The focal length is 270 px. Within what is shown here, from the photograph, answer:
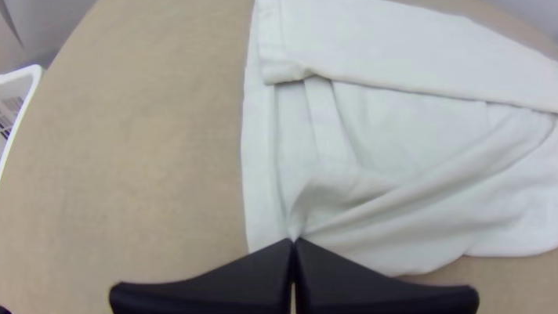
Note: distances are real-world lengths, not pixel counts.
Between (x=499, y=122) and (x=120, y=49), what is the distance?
1.217 ft

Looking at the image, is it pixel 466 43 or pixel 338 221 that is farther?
pixel 466 43

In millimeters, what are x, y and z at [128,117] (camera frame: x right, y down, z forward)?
(-119, -32, 188)

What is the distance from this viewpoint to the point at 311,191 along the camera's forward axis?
153 mm

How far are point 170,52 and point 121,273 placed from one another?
186 millimetres

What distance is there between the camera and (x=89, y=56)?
226 millimetres

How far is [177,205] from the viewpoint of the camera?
158mm

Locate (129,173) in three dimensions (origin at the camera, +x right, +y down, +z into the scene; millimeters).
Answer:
(-104, 10, 167)

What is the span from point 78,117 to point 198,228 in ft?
0.516

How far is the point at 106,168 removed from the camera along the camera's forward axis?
0.169 m

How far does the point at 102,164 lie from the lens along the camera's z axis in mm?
170

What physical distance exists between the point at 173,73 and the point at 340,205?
6.59 inches

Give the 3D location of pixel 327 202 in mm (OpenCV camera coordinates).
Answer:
(28, 26, 153)

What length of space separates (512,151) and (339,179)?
0.534ft

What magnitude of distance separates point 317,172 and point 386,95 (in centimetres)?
8.9

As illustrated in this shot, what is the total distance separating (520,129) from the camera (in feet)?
0.582

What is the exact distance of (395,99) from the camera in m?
0.191

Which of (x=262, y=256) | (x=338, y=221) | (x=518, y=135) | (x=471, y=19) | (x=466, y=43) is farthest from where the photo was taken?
(x=471, y=19)

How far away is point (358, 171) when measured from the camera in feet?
0.520

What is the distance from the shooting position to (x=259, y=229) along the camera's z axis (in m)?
0.150

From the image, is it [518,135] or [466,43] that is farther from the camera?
[466,43]

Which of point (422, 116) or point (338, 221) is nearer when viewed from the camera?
point (338, 221)

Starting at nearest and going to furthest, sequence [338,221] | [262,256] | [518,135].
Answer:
[262,256] → [338,221] → [518,135]
